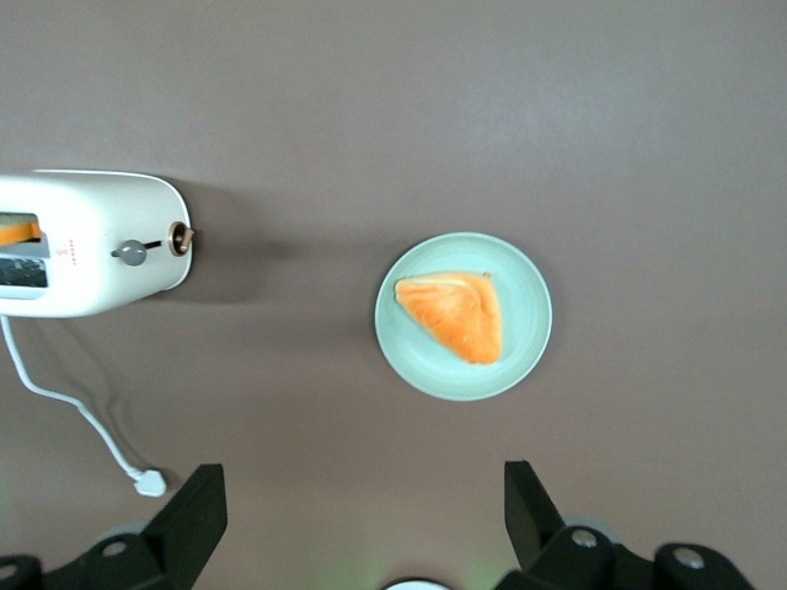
Q: How far are the tips of the gripper jaws from the toaster near (94, 241) in centimetres?
A: 38.1 cm
